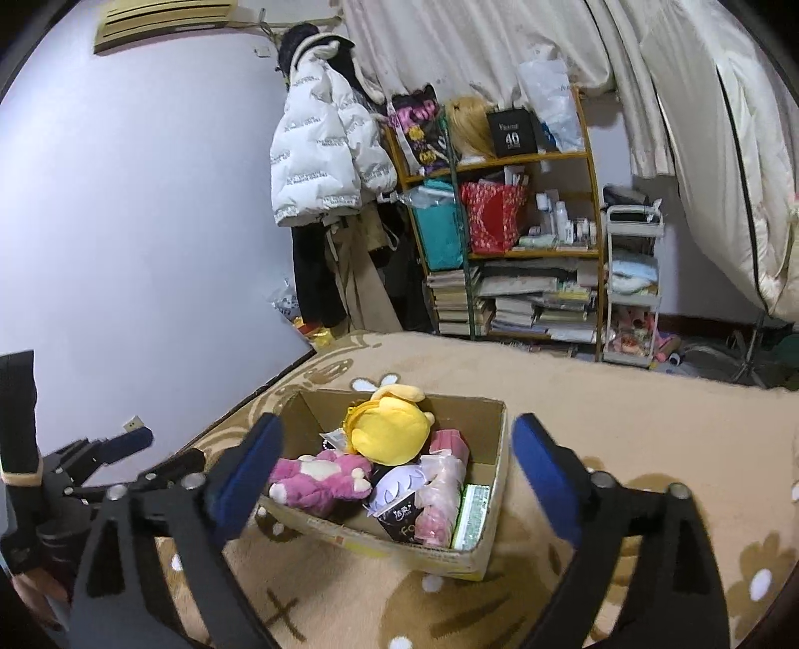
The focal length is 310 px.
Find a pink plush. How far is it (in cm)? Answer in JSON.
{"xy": [309, 483], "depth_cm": 24.6}
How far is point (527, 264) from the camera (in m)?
1.033
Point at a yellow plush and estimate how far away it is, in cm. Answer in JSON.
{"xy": [387, 429], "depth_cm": 27.2}
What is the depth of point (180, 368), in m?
1.023
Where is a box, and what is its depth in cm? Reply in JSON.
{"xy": [309, 413], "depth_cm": 36.7}
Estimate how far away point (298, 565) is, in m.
0.253
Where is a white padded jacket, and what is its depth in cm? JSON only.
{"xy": [328, 156], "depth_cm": 84.0}
